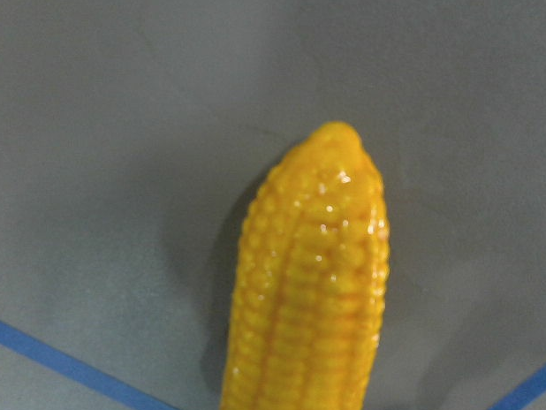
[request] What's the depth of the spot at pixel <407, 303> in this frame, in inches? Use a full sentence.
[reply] From where the picture was taken, the spot at pixel <407, 303> is about 5.3 in away.
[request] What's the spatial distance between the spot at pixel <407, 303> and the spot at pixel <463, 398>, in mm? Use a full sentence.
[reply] The spot at pixel <407, 303> and the spot at pixel <463, 398> sit about 49 mm from each other.
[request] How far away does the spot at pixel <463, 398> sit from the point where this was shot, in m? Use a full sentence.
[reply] The spot at pixel <463, 398> sits 0.150 m from the camera.
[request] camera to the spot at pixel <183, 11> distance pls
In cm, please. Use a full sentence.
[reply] The distance from the camera to the spot at pixel <183, 11> is 10.2 cm.
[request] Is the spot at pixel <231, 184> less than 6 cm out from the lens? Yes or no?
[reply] no
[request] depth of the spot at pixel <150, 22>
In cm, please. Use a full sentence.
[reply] The spot at pixel <150, 22> sits 10.4 cm from the camera.
